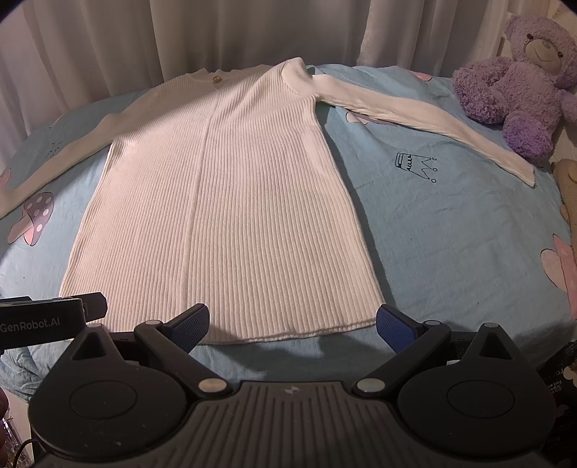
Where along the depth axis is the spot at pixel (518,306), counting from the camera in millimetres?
About 227 mm from the camera.

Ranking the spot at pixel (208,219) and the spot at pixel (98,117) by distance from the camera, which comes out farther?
The spot at pixel (98,117) lies farther out.

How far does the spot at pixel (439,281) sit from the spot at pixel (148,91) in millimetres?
About 656 mm apart.

